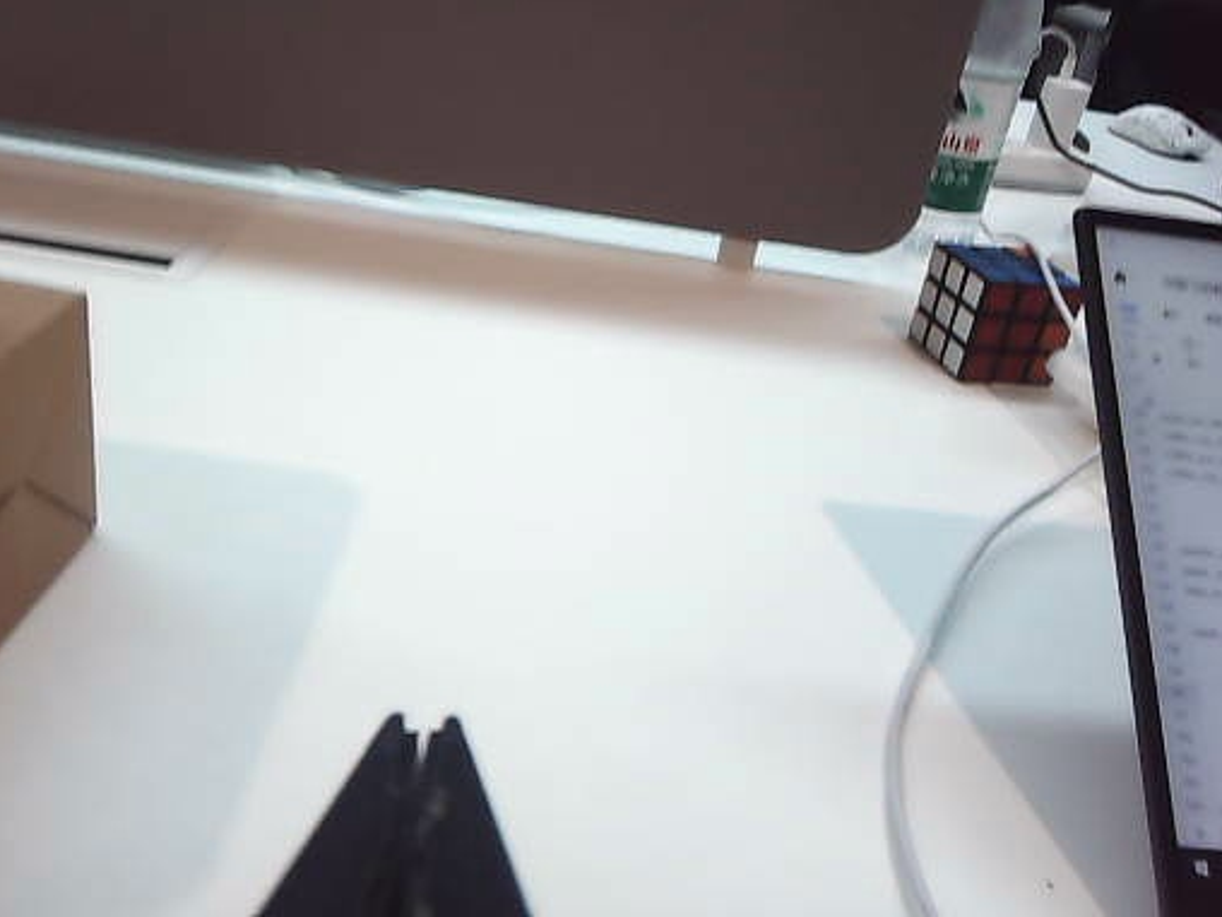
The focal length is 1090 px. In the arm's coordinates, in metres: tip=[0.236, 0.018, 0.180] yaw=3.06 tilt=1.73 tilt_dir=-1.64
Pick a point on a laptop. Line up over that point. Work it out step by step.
Laptop: pixel (1184, 297)
Where the gripper would land: below the picture
Gap right in the picture ≈ 0.217 m
Gap up in the picture ≈ 0.254 m
Picture right, in the arm's axes = (cos(yaw), sin(yaw)) = (cos(3.06), sin(3.06)) = (-0.997, 0.082)
Picture up, in the arm's axes = (-sin(yaw), cos(yaw)) = (-0.082, -0.997)
Move = gap right * picture right + gap up * picture up = 0.217 * (-0.997, 0.082) + 0.254 * (-0.082, -0.997) = (-0.237, -0.235) m
Target = tip + move = (0.236, 0.018) + (-0.237, -0.235) = (-0.001, -0.217) m
Distance to move = sqrt((-0.237)^2 + (-0.235)^2) = 0.334 m
Already lined up (within 0.02 m)? 0.334 >= 0.02, so no
